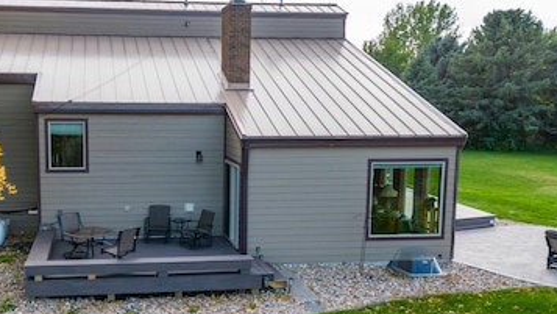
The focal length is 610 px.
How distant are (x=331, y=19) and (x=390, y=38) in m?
45.3

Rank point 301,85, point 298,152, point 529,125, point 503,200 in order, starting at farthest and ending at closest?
point 529,125, point 503,200, point 301,85, point 298,152

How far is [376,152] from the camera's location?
12.9m

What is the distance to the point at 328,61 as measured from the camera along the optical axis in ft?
58.1

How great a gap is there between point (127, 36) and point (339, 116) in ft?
26.1

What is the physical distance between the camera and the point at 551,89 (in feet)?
139

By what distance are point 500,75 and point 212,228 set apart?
3367 centimetres

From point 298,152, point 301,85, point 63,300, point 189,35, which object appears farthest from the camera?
point 189,35

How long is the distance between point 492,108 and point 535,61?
3.93 meters

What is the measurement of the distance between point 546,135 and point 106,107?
3669 cm

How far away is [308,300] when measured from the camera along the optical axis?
10.6m

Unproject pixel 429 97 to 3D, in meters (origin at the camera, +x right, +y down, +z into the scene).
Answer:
(10.01, -3.92, 43.08)

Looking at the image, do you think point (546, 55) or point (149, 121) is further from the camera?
point (546, 55)

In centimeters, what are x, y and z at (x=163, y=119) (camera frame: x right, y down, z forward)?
(-258, -84, 1337)

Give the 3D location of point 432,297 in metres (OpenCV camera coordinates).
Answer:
(2.72, 2.52, 11.17)

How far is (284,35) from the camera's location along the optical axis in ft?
64.6

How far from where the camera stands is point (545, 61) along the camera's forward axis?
42.3 meters

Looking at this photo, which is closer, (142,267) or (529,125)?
(142,267)

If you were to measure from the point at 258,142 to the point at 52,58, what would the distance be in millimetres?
6826

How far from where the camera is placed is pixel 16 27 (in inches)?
678

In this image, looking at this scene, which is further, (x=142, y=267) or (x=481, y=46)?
(x=481, y=46)

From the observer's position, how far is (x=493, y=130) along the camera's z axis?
42.2m

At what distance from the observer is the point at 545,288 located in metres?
12.0
